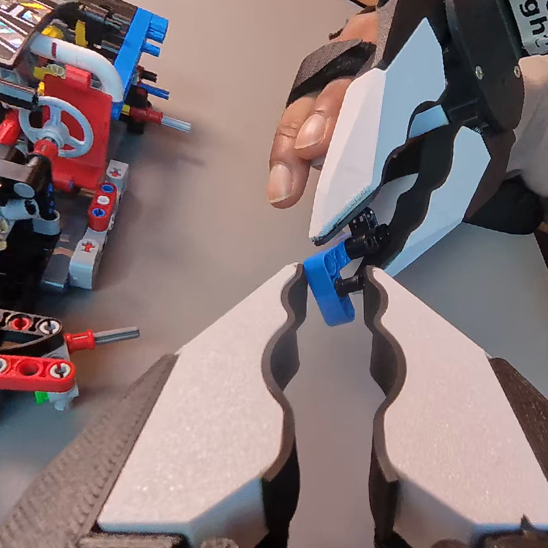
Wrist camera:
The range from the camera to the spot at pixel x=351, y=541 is 15.6 centimeters.
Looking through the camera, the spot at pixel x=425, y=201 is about 16.7 centimeters away.
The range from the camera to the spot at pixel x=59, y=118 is 18.0 centimeters.
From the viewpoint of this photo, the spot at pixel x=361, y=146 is 15.2 centimeters away.
